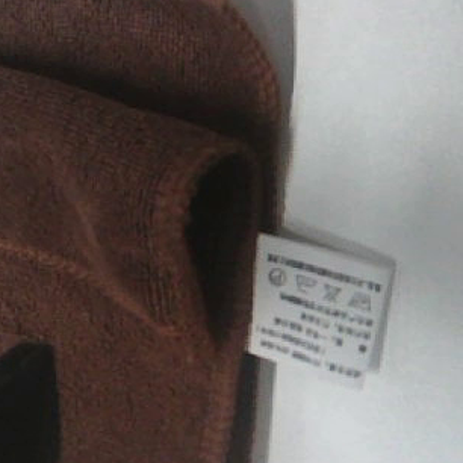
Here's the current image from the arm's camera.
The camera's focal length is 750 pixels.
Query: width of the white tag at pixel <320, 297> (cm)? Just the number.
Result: 2.5
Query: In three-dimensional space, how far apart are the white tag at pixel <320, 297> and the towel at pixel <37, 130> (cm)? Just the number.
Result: 6.2
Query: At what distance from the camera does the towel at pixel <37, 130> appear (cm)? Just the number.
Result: 14.5
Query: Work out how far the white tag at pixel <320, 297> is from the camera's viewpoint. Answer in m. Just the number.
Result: 0.139
